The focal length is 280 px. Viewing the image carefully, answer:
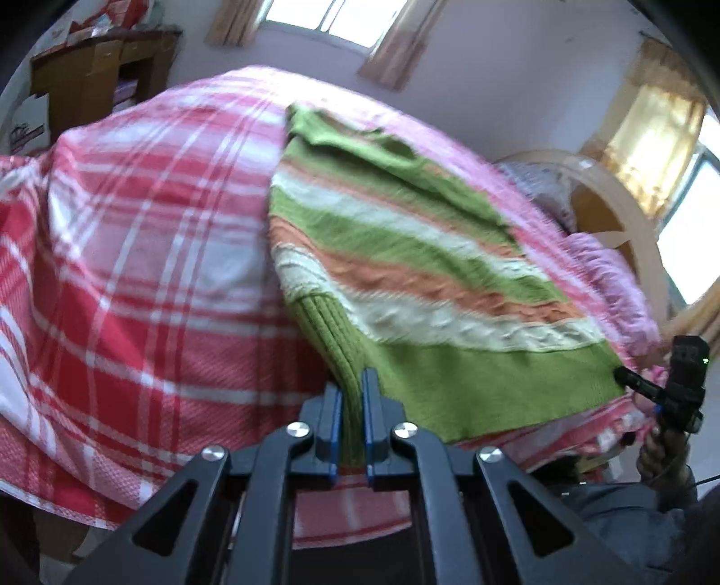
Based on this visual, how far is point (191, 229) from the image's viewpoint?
0.16 m

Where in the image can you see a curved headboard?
(616, 211)

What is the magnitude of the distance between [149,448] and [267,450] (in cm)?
8.7

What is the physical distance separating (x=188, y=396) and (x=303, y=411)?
0.07m

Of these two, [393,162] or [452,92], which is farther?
[452,92]

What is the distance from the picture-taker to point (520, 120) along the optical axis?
1.57 metres

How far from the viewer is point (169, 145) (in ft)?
0.64

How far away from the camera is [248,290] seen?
0.16 meters

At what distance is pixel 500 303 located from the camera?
0.839 feet

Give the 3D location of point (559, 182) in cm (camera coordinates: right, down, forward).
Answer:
(133.6, -79.9, 125.7)

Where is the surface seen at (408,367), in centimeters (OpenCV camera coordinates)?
(3.8, 4.0, 17.6)

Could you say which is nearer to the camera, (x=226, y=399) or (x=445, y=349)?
(x=226, y=399)

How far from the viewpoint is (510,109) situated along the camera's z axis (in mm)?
1658

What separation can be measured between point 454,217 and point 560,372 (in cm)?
24.3

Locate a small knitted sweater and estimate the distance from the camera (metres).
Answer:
(405, 252), 0.234 metres

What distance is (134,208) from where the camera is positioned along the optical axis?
0.476ft

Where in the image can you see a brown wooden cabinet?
(103, 68)

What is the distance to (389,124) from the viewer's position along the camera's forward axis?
0.71 meters

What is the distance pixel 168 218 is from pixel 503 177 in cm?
158.3

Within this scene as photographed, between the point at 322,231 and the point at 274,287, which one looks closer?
the point at 274,287
